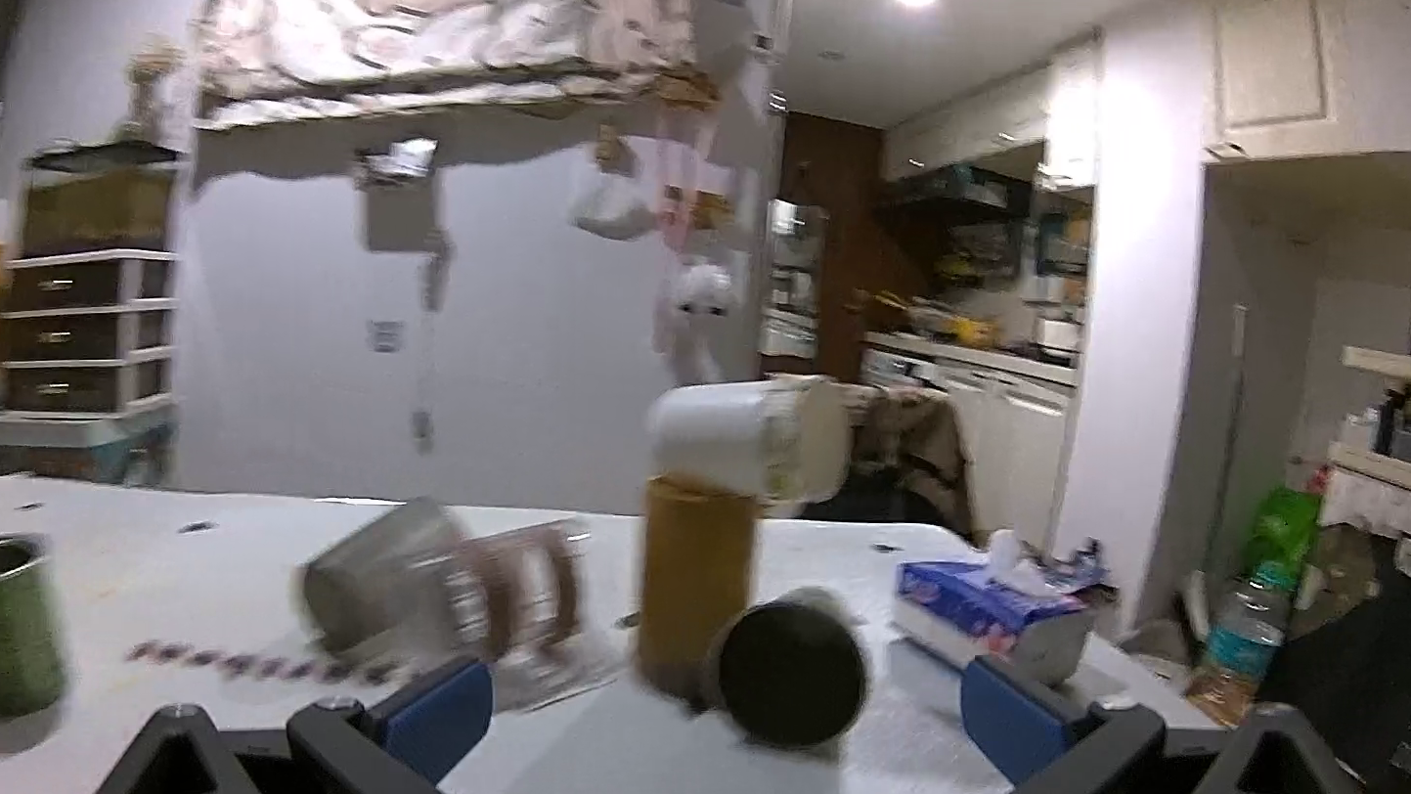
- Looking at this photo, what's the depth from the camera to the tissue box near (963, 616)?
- Approximately 44.6 centimetres
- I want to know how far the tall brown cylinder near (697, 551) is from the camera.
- Approximately 39.1 centimetres
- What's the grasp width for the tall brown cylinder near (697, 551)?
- Approximately 6.0 centimetres
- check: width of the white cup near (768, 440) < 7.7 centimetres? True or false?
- True
